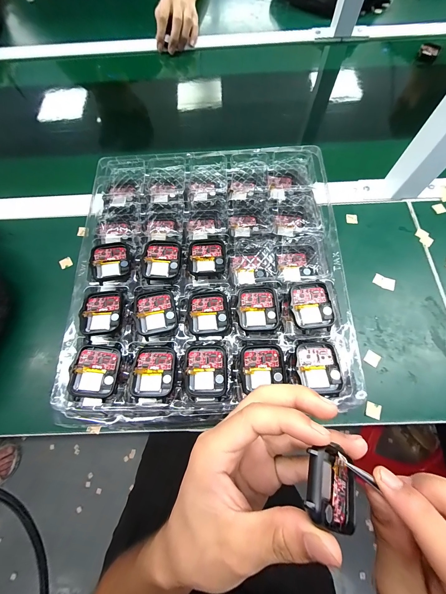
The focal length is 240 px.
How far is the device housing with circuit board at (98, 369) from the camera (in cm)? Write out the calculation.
Endpoints: (95, 346), (95, 398)
Actual span ≈ 4.5 cm
Span in the image = 398 - 346 = 52 px
Depth = focal length × actual span / span in the image = 240 × 4.5 / 52 = 20.8 cm
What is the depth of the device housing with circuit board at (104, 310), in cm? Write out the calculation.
Endpoints: (102, 292), (101, 334)
Actual span ≈ 4.0 cm
Span in the image = √((102 - 101)² + (334 - 292)²) = 42 px
Depth = focal length × actual span / span in the image = 240 × 4.0 / 42 = 22.9 cm
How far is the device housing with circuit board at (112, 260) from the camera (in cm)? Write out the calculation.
Endpoints: (90, 262), (130, 262)
Actual span ≈ 4.2 cm
Span in the image = 130 - 90 = 40 px
Depth = focal length × actual span / span in the image = 240 × 4.2 / 40 = 25.2 cm
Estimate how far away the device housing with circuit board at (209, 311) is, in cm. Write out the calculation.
Endpoints: (209, 293), (209, 335)
Actual span ≈ 4.0 cm
Span in the image = 335 - 293 = 42 px
Depth = focal length × actual span / span in the image = 240 × 4.0 / 42 = 22.9 cm
